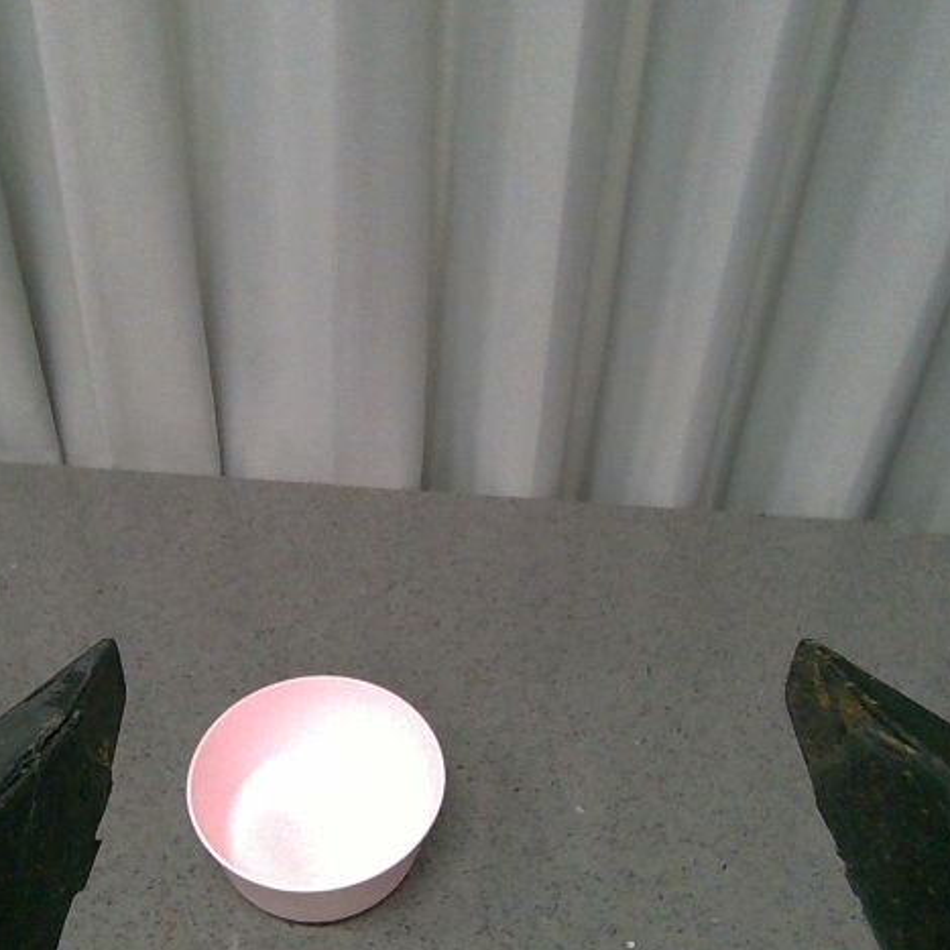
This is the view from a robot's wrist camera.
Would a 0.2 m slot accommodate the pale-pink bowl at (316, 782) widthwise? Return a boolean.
true
